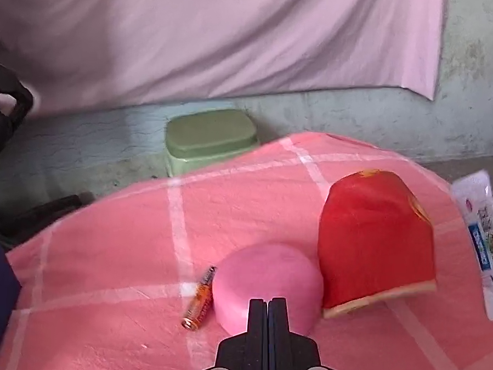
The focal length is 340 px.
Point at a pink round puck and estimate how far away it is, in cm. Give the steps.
Position in the image: (277, 276)
Opposite edges: (213, 289), (322, 289)
Apparent span = 322 - 213 = 109 px
Real span ~ 5.0 cm
Distance from the camera = focal length * real span / apparent span = 340 * 5.0 / 109 = 15.6 cm
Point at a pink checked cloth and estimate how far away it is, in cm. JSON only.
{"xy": [94, 346], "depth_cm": 14.2}
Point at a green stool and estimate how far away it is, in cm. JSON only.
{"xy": [210, 137], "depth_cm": 80.7}
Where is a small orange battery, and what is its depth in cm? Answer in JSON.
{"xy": [199, 304], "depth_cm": 16.2}
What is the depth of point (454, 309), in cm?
15.3
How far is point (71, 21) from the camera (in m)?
0.669
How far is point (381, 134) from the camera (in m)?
1.186
